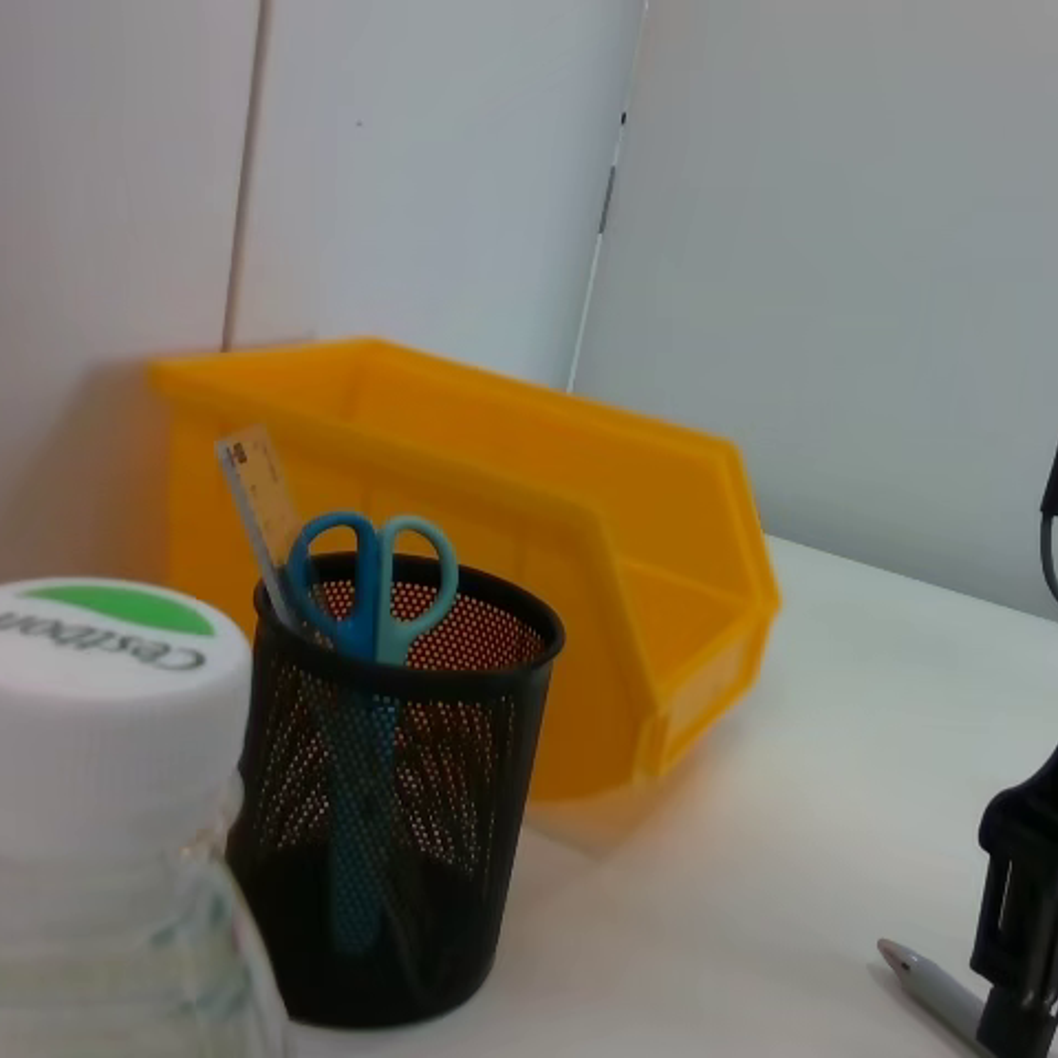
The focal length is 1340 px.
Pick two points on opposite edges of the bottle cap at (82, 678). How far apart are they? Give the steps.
Actual span ≈ 3.2 cm
Edges: (82, 578), (82, 856)
Span in pixels = 856 - 578 = 278 px
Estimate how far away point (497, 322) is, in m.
0.813
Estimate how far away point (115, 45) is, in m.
0.448
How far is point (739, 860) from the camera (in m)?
0.475
